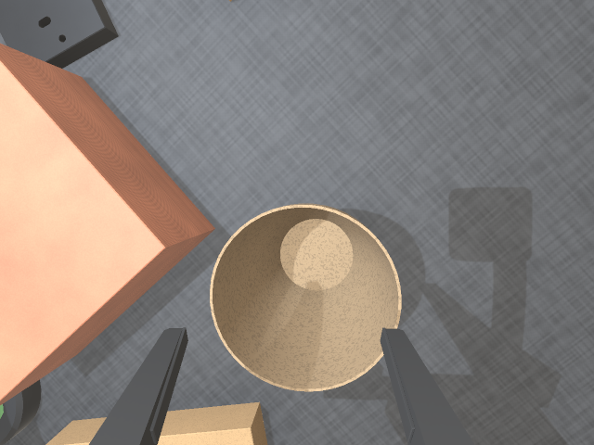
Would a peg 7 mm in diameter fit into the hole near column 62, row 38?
No
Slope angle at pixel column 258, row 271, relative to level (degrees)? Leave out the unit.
79
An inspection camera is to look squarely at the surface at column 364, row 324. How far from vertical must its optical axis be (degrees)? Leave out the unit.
84
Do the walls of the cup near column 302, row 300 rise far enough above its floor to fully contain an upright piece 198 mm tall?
No
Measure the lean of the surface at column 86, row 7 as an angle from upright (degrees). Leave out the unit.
90
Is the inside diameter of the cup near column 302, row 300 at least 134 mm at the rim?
No
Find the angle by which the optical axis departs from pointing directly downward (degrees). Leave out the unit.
9
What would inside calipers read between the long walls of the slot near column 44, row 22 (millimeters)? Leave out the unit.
5
